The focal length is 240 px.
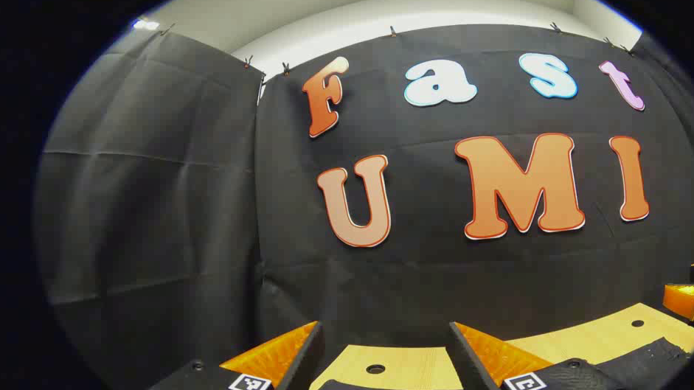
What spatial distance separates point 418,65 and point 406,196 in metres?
0.528

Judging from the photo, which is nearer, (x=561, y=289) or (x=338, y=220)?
(x=561, y=289)

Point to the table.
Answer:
(598,341)

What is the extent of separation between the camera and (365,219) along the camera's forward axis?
0.764m

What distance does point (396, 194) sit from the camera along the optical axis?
712mm

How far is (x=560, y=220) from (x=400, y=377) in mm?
650

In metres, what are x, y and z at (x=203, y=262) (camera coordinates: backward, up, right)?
(-0.708, -0.250, -0.531)

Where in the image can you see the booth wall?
(155, 213)

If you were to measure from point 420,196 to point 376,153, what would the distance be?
21.6 centimetres

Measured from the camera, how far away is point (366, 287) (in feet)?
2.448

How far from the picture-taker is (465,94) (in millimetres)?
600

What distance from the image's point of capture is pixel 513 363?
0.058 meters

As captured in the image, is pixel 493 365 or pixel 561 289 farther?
pixel 561 289

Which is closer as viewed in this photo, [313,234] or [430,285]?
[430,285]

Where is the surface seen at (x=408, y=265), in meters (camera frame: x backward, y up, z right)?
(-0.677, -0.246, 0.186)

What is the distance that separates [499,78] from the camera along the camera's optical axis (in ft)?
1.762

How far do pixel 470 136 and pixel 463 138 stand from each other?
22mm

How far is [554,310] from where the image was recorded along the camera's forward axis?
1.345 ft

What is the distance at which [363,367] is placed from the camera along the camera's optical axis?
1.660ft
